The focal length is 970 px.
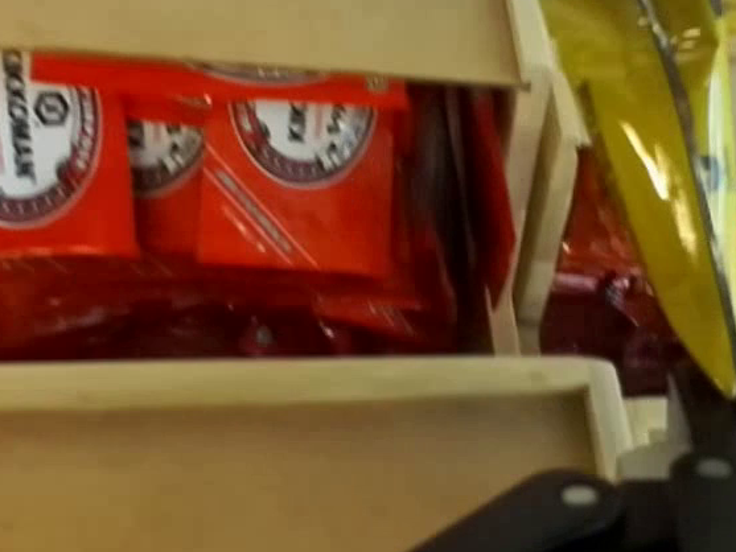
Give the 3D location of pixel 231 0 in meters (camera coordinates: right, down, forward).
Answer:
(-0.031, -0.065, 0.241)

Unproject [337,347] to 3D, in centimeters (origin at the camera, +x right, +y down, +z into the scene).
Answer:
(-0.7, 1.9, 25.8)

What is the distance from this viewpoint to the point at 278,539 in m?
0.18

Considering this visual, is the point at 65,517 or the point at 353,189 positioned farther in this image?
the point at 353,189

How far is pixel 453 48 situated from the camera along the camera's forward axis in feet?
0.79

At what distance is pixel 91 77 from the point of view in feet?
0.79

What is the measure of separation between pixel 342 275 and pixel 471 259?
0.04 meters

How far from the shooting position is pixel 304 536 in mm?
183

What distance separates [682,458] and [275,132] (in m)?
0.15

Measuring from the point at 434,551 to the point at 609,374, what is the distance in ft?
0.32

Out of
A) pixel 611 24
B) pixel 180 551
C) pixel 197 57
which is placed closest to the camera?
pixel 611 24

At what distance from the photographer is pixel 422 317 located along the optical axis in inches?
10.10

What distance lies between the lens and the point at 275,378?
191 mm

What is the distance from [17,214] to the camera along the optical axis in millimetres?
239

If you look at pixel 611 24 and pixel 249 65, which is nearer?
pixel 611 24

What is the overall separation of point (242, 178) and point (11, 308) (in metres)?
0.06

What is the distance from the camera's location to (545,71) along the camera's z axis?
23.7 cm

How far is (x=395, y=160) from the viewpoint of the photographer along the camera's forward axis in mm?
252

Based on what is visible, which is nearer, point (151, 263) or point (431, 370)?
point (431, 370)

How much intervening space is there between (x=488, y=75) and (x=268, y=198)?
0.201 ft

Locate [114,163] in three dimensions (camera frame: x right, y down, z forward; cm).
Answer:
(-5.8, -2.6, 24.2)

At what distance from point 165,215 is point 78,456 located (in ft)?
0.24

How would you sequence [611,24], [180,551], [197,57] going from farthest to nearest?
1. [197,57]
2. [180,551]
3. [611,24]
